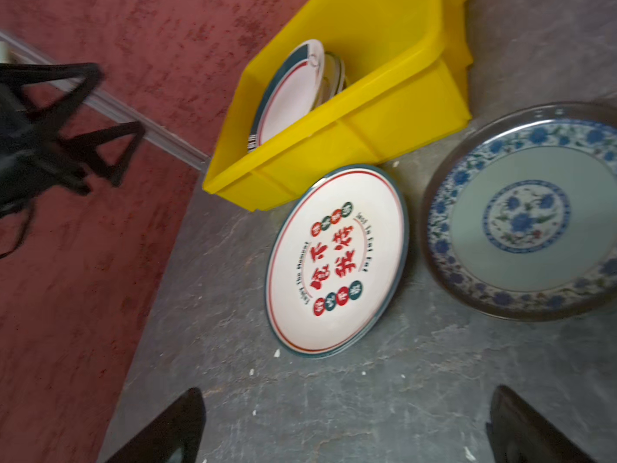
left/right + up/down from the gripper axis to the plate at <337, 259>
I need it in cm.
left: 0.2; down: 7.4

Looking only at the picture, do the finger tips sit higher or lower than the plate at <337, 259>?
lower

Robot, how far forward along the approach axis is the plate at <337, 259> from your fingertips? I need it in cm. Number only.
21.6

